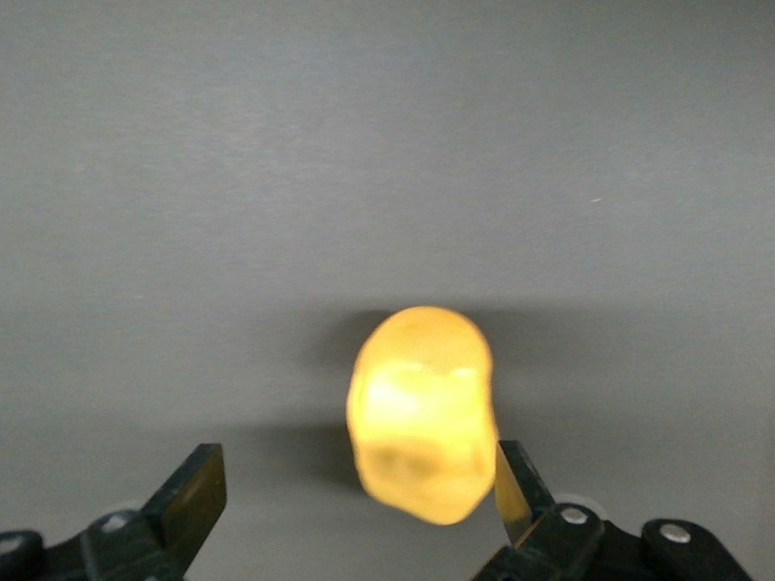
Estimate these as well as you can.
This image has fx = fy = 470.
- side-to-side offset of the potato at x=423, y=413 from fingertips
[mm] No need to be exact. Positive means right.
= 22
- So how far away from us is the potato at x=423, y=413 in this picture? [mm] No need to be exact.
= 170
